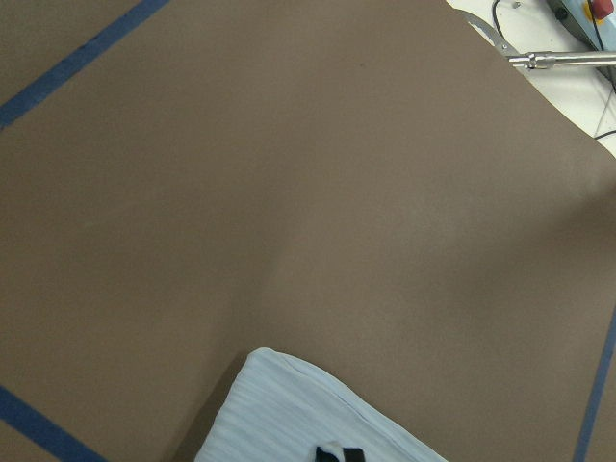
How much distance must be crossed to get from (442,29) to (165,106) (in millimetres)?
237

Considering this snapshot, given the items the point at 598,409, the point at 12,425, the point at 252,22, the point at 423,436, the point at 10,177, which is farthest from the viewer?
the point at 598,409

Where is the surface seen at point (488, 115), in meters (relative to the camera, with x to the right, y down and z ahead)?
(0.143, -0.094, 0.356)

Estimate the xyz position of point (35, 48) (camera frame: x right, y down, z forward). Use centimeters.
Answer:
(-14.5, -9.8, 23.6)

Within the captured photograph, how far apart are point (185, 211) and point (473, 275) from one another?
19.5cm

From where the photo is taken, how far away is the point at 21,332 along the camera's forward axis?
201mm

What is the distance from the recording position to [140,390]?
0.21 m

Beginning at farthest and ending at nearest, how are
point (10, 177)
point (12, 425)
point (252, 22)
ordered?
point (252, 22)
point (10, 177)
point (12, 425)

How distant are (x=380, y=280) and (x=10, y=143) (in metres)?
0.21

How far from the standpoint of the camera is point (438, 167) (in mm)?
322

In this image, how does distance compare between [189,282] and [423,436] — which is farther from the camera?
[423,436]

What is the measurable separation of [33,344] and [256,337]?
10.4cm

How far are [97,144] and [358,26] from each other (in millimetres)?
203

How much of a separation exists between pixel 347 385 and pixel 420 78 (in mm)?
229

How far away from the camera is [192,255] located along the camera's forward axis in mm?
239

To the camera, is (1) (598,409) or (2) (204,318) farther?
(1) (598,409)

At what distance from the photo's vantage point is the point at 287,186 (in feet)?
0.89

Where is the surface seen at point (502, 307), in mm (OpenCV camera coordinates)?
(135, 51, 311)

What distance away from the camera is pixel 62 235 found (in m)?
0.22

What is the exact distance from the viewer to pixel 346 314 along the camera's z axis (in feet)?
0.86

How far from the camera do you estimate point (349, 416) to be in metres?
0.24

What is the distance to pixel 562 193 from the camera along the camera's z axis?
1.199 feet

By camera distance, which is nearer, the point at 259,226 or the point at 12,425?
the point at 12,425
